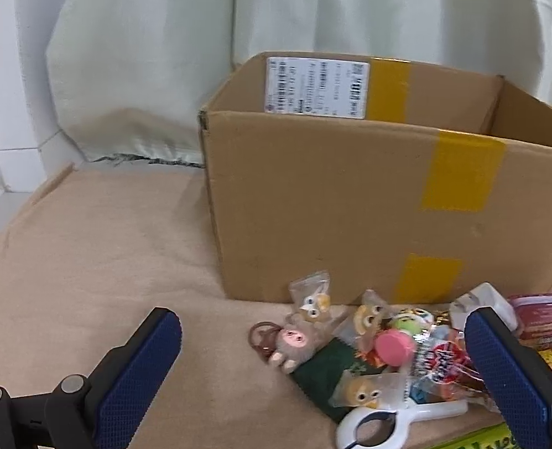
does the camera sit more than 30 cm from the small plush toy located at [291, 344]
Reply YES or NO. NO
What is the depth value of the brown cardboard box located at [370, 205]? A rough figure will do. 22 cm
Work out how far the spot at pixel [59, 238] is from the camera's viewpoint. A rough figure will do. 35 cm
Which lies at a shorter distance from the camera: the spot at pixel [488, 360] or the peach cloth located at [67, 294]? the spot at pixel [488, 360]
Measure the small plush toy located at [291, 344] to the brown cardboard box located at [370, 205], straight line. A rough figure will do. 11 cm
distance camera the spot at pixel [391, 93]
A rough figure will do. 39 cm
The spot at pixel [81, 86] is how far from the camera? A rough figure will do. 36 cm
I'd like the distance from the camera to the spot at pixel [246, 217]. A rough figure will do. 24 cm
